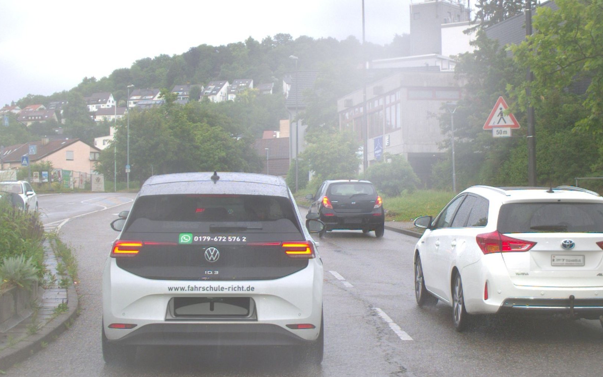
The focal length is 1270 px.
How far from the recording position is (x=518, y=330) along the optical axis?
11.4m

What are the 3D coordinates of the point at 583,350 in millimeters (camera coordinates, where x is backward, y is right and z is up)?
(-11493, 2549, -1451)

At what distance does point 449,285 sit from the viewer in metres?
13.7

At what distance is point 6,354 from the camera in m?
9.89

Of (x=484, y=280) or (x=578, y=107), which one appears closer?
(x=484, y=280)

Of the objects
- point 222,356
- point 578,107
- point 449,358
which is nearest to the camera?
point 222,356

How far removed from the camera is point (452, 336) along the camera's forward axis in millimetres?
12606

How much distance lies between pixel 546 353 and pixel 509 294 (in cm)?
61

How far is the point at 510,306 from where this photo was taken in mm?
11305

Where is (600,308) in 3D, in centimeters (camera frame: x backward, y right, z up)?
(-1128, 265, -106)

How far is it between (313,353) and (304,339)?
0.57 ft

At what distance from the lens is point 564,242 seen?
37.3 feet

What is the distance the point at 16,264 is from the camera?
12450 mm

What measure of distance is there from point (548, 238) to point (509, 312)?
0.78 metres

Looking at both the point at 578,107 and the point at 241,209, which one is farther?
the point at 578,107

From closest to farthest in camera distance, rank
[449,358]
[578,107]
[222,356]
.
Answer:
[222,356]
[449,358]
[578,107]

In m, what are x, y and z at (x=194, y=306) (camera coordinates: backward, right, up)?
(-9.19, -0.78, -0.85)

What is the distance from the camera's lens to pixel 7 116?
249 ft

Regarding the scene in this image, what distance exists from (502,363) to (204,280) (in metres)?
3.17

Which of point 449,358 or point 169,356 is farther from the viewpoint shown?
point 449,358

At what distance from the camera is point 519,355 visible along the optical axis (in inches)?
441

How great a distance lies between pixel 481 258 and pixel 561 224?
814 millimetres

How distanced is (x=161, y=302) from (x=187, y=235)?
0.54 m
